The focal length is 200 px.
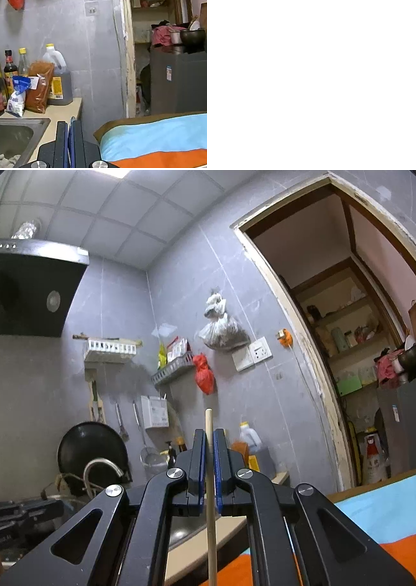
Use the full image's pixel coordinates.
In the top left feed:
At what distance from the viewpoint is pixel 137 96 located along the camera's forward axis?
186.5 centimetres

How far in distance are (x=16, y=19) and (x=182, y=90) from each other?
1.117m

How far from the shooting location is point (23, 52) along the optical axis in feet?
2.618

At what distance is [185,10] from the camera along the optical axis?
193.3 centimetres

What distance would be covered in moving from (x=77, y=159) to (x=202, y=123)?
1.769ft

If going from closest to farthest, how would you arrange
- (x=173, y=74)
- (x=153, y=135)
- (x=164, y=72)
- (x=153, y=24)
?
(x=153, y=135) < (x=173, y=74) < (x=164, y=72) < (x=153, y=24)

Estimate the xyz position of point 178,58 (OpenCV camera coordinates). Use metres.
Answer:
(0.506, -0.159, 1.239)

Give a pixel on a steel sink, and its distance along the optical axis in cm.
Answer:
(0, 136), 62.8 cm

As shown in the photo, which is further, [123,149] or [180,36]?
[180,36]

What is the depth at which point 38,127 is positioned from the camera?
0.612 metres

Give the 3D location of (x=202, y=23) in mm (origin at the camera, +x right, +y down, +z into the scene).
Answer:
(874, -503, 1496)

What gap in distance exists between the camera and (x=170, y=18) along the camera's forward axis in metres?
2.117

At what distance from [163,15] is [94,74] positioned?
1.626 meters

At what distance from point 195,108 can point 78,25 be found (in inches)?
40.71

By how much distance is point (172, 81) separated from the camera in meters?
1.323

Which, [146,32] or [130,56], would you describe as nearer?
[130,56]

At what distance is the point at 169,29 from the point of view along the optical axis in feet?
5.750

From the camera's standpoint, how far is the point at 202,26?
1478 millimetres
